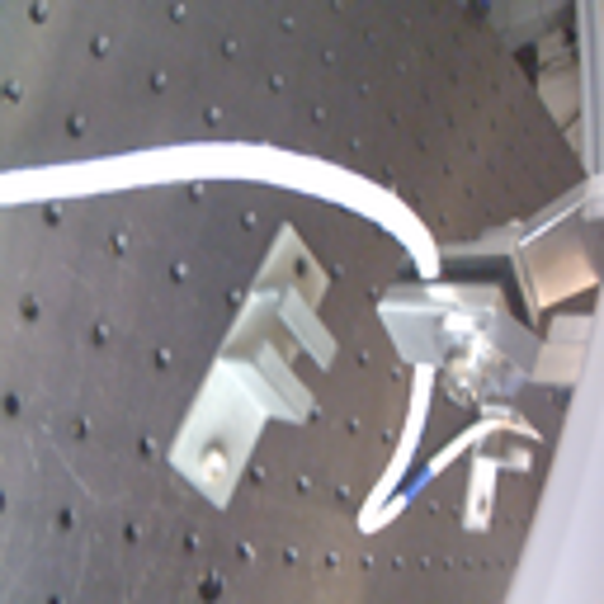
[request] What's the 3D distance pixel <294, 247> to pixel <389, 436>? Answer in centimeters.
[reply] About 9.2 centimeters.
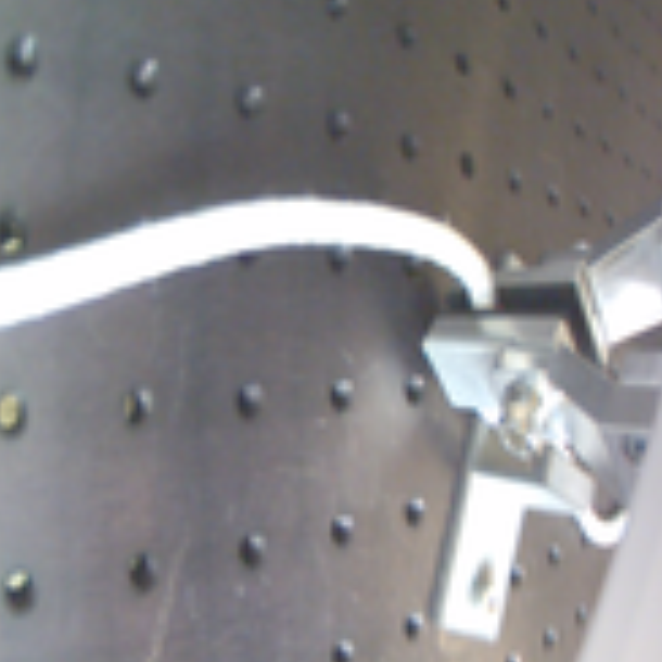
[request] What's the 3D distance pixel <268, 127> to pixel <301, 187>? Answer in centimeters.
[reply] About 1.3 centimeters.
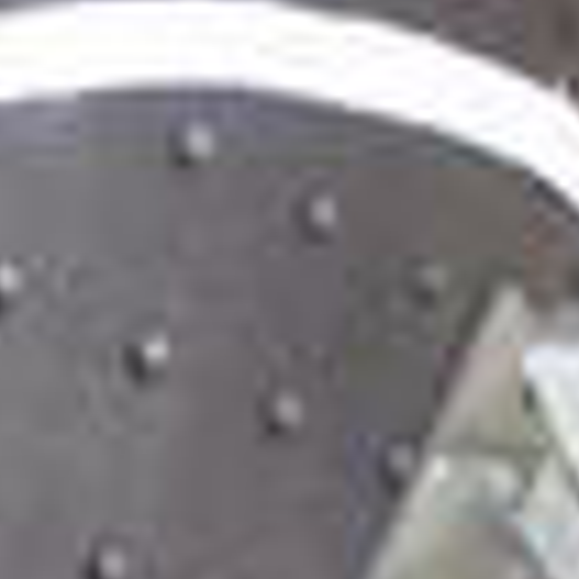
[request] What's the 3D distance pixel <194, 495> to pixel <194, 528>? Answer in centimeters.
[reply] About 0.4 centimeters.
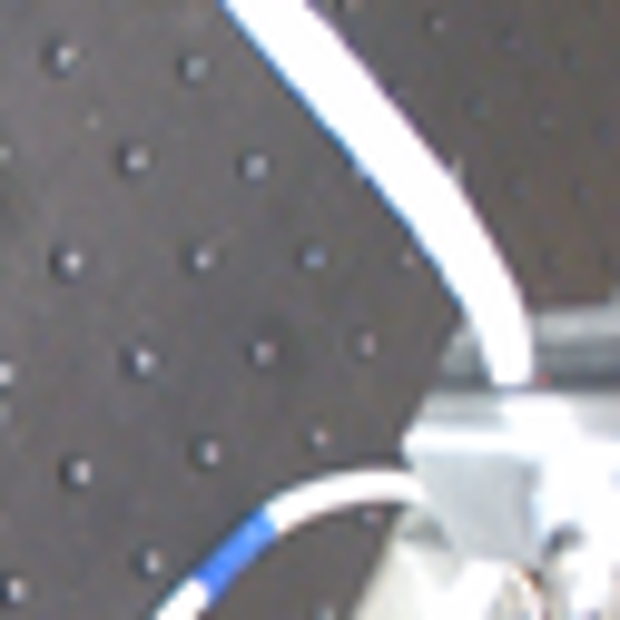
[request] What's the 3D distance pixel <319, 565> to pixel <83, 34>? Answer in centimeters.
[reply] About 11.8 centimeters.
